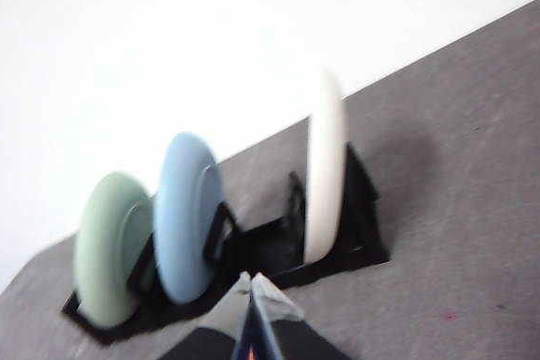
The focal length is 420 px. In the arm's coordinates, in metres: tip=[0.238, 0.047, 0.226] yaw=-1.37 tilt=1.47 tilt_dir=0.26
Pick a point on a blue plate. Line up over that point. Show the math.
Blue plate: pixel (189, 197)
Where the gripper would land: below the image
Error right in the image ~ -0.103 m
Error up in the image ~ 0.265 m
Image right, in the arm's axes = (cos(yaw), sin(yaw)) = (cos(-1.37), sin(-1.37)) = (0.199, -0.980)
Image up, in the arm's axes = (-sin(yaw), cos(yaw)) = (0.980, 0.199)
Move = error right * image right + error up * image up = -0.103 * (0.199, -0.980) + 0.265 * (0.980, 0.199) = (0.239, 0.154) m
Goal = tip + move = (0.238, 0.047) + (0.239, 0.154) = (0.477, 0.201) m
Length of the move = sqrt(0.239**2 + 0.154**2) = 0.284 m
Lined up before the move (within 0.02 m)? 0.284 >= 0.02, so no
